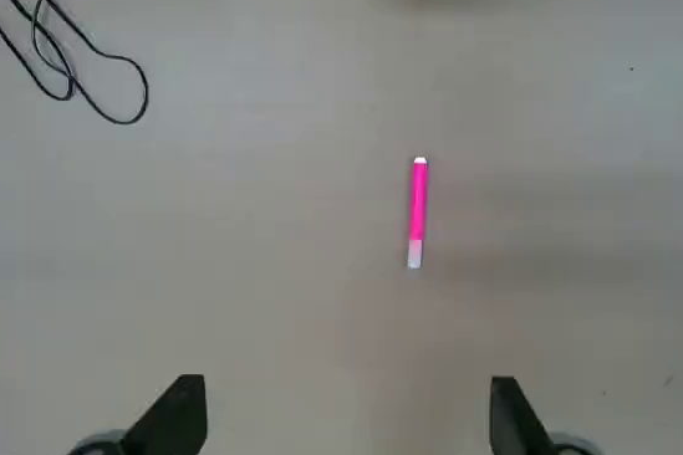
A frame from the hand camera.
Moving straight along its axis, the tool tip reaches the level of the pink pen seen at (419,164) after 42.4cm.
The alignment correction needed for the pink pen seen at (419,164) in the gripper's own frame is 5.2cm right and 7.1cm up.
